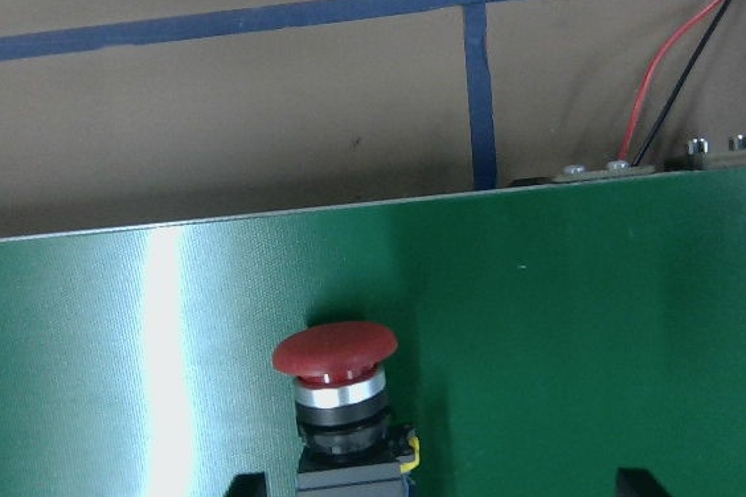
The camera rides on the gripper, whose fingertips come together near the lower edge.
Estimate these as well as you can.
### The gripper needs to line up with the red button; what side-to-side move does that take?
left: 1.2 in

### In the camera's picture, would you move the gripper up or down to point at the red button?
up

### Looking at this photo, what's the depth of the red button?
7.2 in

